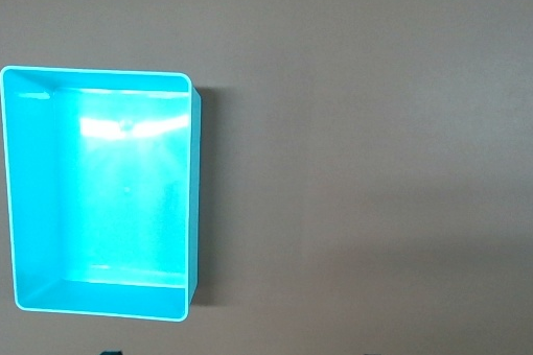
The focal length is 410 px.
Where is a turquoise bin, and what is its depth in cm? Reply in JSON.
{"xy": [102, 142], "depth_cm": 60.6}
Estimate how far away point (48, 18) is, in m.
0.575
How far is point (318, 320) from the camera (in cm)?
64.6
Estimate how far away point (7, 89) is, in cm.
50.4
